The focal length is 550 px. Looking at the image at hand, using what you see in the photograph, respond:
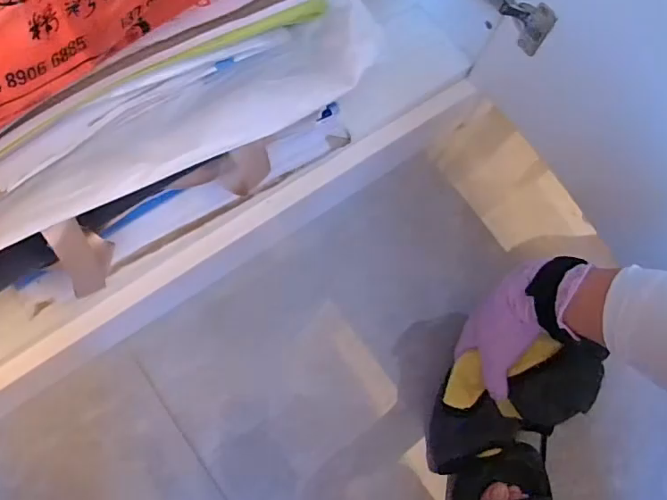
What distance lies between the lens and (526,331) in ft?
1.524

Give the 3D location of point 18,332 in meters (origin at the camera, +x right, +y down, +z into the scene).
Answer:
(-0.258, 0.067, 0.395)

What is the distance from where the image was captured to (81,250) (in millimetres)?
345

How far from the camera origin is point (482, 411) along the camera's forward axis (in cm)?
52.1

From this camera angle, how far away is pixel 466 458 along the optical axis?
1.720 feet

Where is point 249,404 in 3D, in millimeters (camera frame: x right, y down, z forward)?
(-82, 156, 537)

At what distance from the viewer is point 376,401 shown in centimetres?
56.2

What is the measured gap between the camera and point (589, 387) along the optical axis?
1.590 ft

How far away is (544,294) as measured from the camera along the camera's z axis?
410 mm

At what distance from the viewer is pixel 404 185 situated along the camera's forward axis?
637 millimetres

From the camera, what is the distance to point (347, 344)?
58.4 centimetres

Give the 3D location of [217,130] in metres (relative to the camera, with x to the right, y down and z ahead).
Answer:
(-0.075, -0.081, 0.357)
